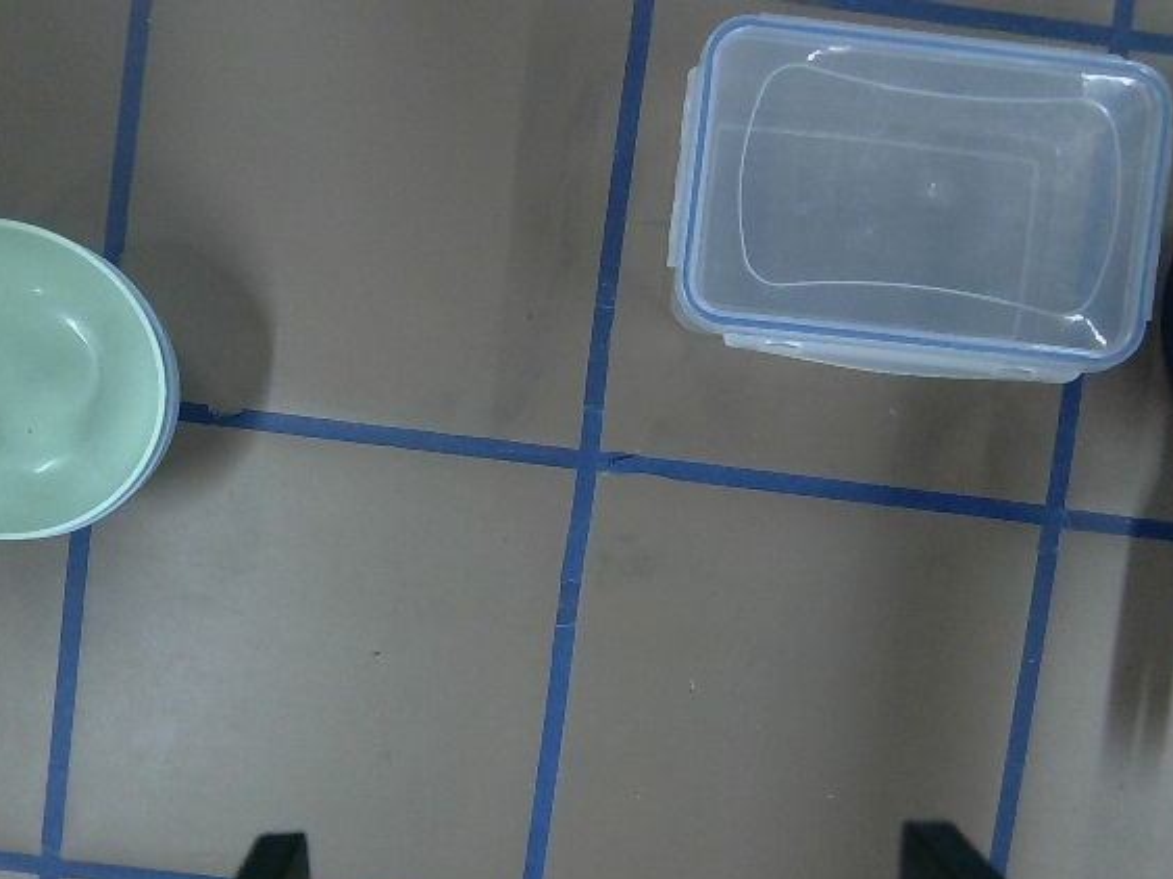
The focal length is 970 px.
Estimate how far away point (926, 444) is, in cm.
48.6
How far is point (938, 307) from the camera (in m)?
0.41
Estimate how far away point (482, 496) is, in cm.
48.6
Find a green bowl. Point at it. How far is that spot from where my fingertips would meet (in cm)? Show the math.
Where the fingertips would meet: at (598, 848), depth: about 16.0 cm
Green bowl: at (19, 386), depth: about 46.7 cm
Forward = object depth - fingertip depth = 46.7 - 16.0 = 30.7 cm
Right of the fingertips: about -25.7 cm
Down from the fingertips: about -11.3 cm
Straight-line distance = sqrt(forward^2 + right^2 + down^2) = sqrt(30.7^2 + (-25.7)^2 + (-11.3)^2) = 41.6 cm
